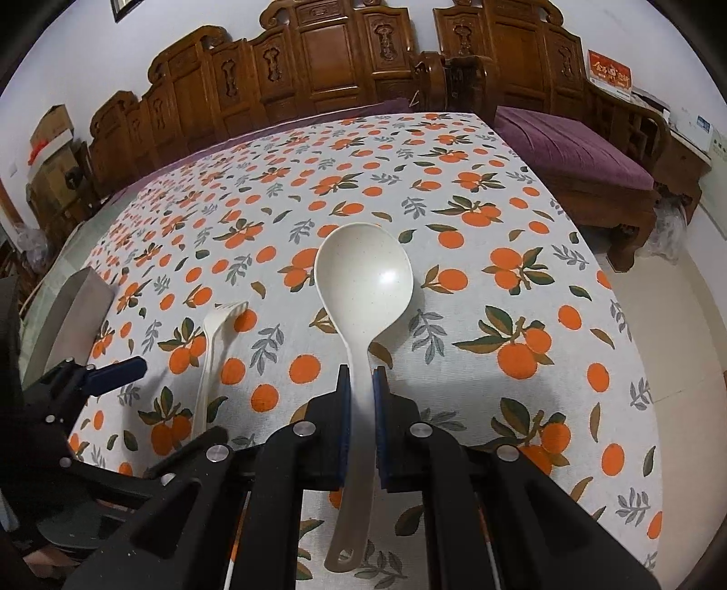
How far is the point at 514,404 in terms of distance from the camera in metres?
0.14

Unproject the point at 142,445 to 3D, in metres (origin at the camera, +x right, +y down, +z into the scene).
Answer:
(-0.170, 0.108, 0.146)

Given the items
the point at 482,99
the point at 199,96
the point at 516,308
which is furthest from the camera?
the point at 199,96

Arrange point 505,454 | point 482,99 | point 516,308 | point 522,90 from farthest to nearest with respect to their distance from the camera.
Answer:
point 522,90, point 482,99, point 516,308, point 505,454

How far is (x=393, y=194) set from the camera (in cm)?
27.3

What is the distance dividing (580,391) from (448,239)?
0.16 meters

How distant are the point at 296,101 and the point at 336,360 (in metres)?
1.20

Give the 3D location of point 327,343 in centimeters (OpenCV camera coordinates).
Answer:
(-2.2, 2.4, 18.0)

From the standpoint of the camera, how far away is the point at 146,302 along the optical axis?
24.3 cm

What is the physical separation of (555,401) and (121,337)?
0.38m

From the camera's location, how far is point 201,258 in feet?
0.87

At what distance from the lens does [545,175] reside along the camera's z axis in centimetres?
53.2

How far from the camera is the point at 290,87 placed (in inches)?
34.80

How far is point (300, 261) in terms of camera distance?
23.2 cm

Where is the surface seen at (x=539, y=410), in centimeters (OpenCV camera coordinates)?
(10.2, 6.0, 13.0)

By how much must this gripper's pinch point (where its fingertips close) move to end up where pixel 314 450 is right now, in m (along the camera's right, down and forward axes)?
(-0.014, 0.004, -0.058)

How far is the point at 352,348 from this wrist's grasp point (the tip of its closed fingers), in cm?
2.0

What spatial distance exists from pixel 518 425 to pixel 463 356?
0.178ft

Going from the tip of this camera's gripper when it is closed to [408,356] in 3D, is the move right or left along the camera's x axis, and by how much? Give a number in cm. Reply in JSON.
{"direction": "right", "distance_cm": 2.7}

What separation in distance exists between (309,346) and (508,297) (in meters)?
0.14

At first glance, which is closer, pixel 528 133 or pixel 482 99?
pixel 482 99

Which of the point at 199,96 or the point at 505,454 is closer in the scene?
the point at 505,454

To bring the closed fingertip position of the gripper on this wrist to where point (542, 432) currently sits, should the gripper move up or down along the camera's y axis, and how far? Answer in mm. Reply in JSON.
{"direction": "down", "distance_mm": 35}

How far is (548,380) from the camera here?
0.14 meters

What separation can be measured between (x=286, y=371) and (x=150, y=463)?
5.34 inches

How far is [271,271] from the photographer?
0.757 ft

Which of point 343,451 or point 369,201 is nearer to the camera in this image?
point 343,451
